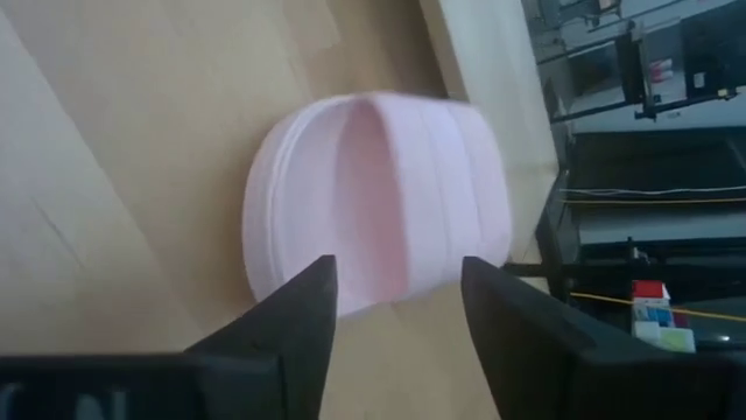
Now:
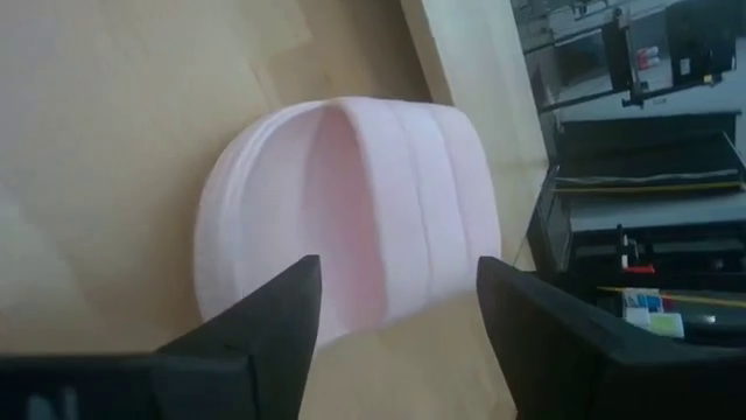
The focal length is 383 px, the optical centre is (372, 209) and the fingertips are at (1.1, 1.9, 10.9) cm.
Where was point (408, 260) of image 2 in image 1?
[429, 244]
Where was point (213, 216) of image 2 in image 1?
[259, 200]
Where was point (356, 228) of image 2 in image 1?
[382, 213]
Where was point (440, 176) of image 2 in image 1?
[458, 168]
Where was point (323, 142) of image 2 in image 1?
[354, 135]
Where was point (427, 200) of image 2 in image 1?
[447, 190]
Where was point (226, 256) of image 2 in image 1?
[271, 238]
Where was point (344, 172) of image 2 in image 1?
[373, 160]
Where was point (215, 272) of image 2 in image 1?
[261, 253]
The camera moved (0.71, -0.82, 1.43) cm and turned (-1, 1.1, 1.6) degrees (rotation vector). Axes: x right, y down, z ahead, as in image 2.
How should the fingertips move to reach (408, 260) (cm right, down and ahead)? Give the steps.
Match in image 1: (429, 244)
Lens distortion: small
Without the rotation = (429, 244) rotated by (1, -1.1, -1.6) degrees = (422, 236)
Shift in y = 236 − 260 = -24 px
Pixels from centre = 236 − 209 = 27 px
Depth = (focal length × move down − pixels from centre × move ahead) / shift = (383 × (-0.82) − 27 × 1.43) / (-24) = (-314.06 − 38.61) / (-24) = -352.67 / (-24) = 14.7 cm
Right of the camera = (x − centre x) × depth / focal length = (408 − 372) × 14.7 / 383 = 1.4 cm
Down from the camera = (y − centre y) × depth / focal length = (260 − 209) × 14.7 / 383 = 2.0 cm
From the fingertips = (right, down, depth) − fingertips = (1.4, 2.0, 14.7) − (1.1, 1.9, 10.9) = (0.3, 0.1, 3.8) cm
Between the fingers? no
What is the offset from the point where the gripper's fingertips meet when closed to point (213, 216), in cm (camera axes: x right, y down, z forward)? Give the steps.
Match in image 1: (259, 200)
Lens distortion: small
Without the rotation = (259, 200) rotated by (1, -1.1, -1.6) degrees = (251, 197)
Shift in x = 251 − 213 = 38 px
Pixels from centre = 251 − 372 = -121 px
Depth = (focal length × move right − pixels from centre × move ahead) / shift = (383 × 0.71 − (-121) × 1.43) / 38 = (271.93 − (-173.03)) / 38 = 444.96 / 38 = 11.7 cm
Right of the camera = (x − centre x) × depth / focal length = (213 − 372) × 11.7 / 383 = -4.9 cm
Down from the camera = (y − centre y) × depth / focal length = (216 − 209) × 11.7 / 383 = 0.2 cm
From the fingertips = (right, down, depth) − fingertips = (-4.9, 0.2, 11.7) − (1.1, 1.9, 10.9) = (-6.0, -1.7, 0.8) cm
Between the fingers? no
